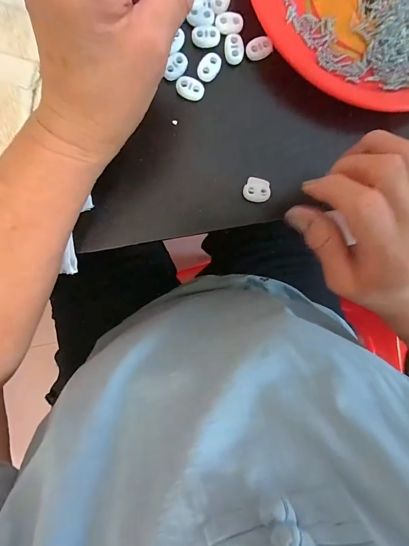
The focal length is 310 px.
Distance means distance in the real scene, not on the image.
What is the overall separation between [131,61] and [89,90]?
25 mm

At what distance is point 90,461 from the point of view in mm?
163

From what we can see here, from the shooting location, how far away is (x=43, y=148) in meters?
0.172

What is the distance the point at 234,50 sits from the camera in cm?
24.4

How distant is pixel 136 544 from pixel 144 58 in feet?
0.747

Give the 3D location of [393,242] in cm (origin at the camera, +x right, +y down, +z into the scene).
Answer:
(11.2, -1.8, 18.1)

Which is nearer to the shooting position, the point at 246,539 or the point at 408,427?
the point at 246,539

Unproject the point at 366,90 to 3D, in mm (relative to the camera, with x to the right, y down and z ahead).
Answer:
(133, -150, 252)

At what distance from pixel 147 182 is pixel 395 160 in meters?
0.194

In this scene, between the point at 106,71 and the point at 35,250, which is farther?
the point at 35,250

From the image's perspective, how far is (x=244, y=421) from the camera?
0.183 meters

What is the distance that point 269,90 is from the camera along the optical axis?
267mm

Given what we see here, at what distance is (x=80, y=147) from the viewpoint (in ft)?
0.571

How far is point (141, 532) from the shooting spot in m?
0.140

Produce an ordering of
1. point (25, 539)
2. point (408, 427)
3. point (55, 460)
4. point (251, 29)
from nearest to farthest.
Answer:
point (25, 539)
point (55, 460)
point (408, 427)
point (251, 29)

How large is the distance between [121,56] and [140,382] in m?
0.187

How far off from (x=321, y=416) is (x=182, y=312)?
152 mm

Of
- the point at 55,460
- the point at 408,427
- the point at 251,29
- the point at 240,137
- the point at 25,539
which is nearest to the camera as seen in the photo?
the point at 25,539

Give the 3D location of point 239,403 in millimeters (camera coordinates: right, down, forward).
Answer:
(22, 82, 191)

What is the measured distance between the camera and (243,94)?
0.882 ft

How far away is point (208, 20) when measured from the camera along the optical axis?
0.797 ft

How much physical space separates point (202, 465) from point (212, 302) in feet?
0.583
